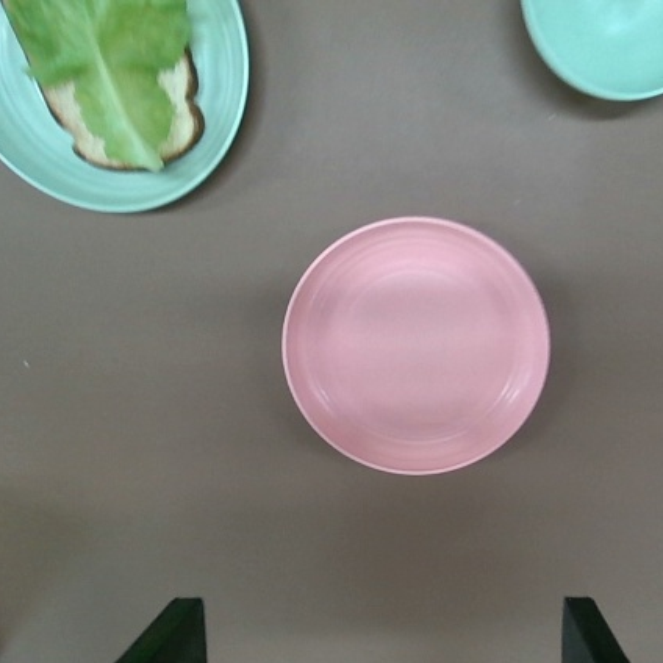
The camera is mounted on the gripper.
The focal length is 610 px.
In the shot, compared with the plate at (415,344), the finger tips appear lower.
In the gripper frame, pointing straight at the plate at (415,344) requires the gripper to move up.
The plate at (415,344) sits 32.2 cm from the gripper's fingertips.
